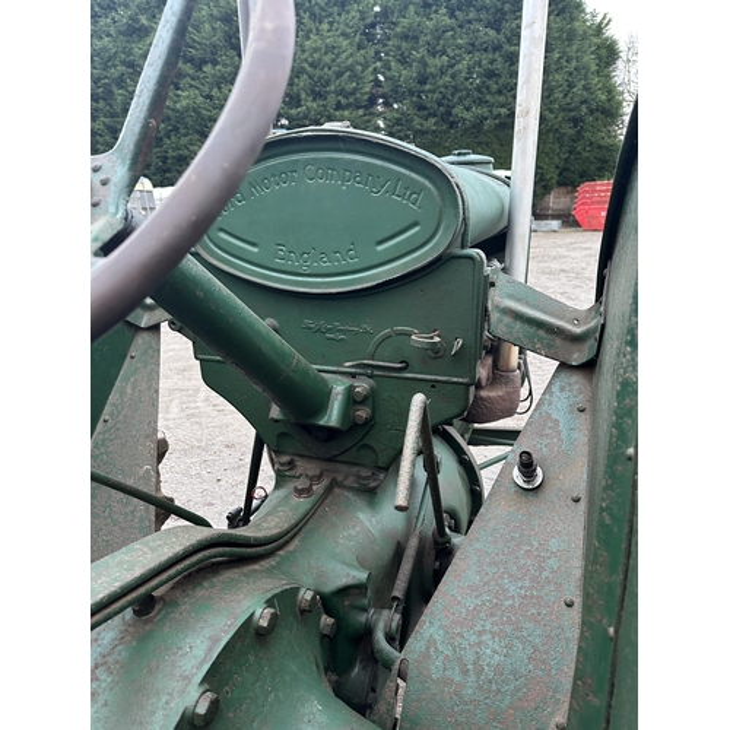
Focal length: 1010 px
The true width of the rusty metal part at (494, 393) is 0.10 m.
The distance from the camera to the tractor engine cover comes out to 1.73 m.
